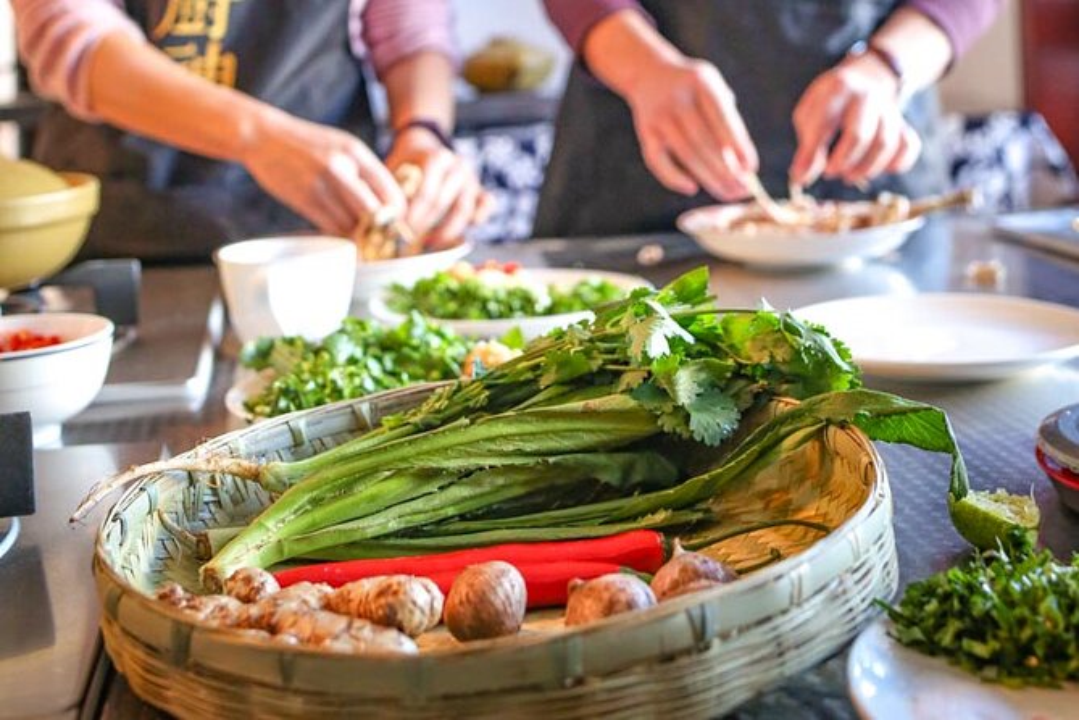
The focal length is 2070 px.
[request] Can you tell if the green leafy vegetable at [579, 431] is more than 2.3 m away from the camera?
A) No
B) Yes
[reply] A
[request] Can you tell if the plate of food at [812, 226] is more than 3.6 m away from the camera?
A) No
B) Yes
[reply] A
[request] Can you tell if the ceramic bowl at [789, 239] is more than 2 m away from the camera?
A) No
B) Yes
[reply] A
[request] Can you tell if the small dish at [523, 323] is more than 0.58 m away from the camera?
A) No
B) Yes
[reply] B
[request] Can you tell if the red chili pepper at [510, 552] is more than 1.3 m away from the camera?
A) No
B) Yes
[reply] A
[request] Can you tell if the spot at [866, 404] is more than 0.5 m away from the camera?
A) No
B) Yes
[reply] B
